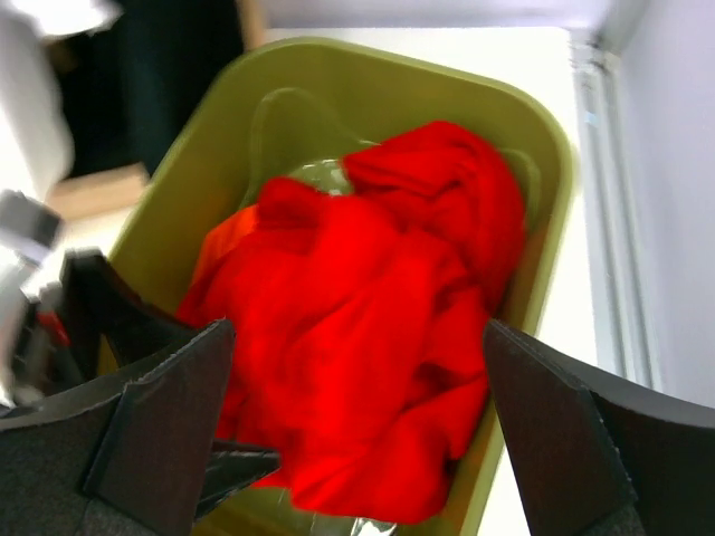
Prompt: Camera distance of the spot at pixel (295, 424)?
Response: 9.9 in

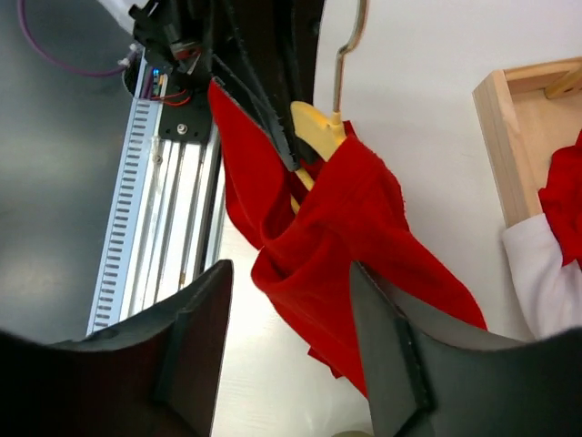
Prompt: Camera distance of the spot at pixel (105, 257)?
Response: 18.8 in

